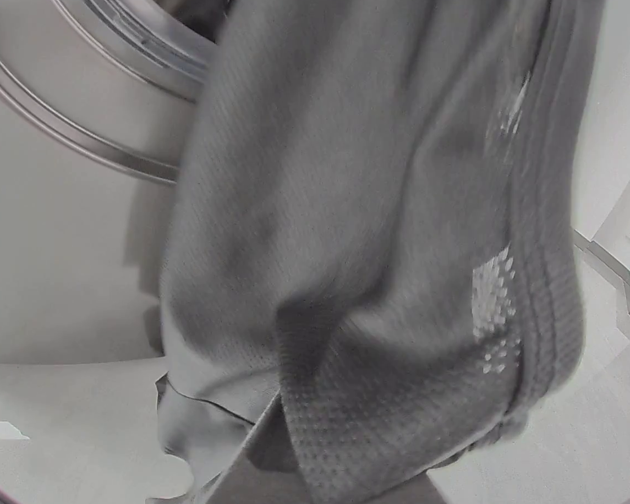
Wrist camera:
**Estimate how far from the lens the spot at pixel (122,275) is. Answer in mm. Format: JSON**
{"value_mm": 188}

**What distance separates the spot at pixel (129,49) from the camera, in mm? Format: JSON**
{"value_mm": 106}

**Compute the depth difference, the spot at pixel (124,203) minus the spot at pixel (109,135). Answer in mm. Format: JSON**
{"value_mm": 26}

**From this vantage point, how far off is the spot at pixel (58,279), in mm? Format: JSON**
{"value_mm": 163}

**how far away is the spot at pixel (58,279) from the spot at pixel (122,275)
Answer in mm. Format: JSON**
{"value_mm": 48}

**How far into the scene is the spot at pixel (129,100), counting from the camera, in mm? Format: JSON**
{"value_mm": 123}

